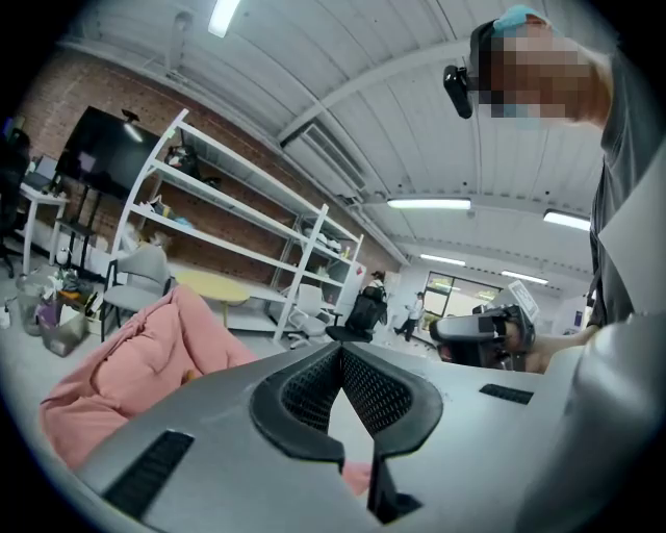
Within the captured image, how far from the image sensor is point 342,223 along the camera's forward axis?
3.42 meters

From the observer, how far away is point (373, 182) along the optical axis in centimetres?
263.5

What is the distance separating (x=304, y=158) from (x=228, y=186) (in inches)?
46.33

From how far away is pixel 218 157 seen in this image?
1328 millimetres

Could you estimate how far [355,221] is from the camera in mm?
3683

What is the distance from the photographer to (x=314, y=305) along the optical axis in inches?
91.08

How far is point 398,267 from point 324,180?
4503mm

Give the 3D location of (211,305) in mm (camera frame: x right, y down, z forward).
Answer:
(-1645, 532, 1747)

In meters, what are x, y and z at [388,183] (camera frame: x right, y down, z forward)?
(0.921, -1.424, 2.482)

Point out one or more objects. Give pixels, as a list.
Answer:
- pink chair (136, 358)

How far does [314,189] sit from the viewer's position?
2738 millimetres

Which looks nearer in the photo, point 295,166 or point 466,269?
point 295,166

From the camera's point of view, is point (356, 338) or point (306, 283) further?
point (306, 283)

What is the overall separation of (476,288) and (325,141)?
604.4 centimetres

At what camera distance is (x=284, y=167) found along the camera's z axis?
2.25m

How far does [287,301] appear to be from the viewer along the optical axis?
6.587ft

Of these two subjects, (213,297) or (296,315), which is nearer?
(213,297)

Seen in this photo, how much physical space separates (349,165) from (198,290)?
235.3 cm
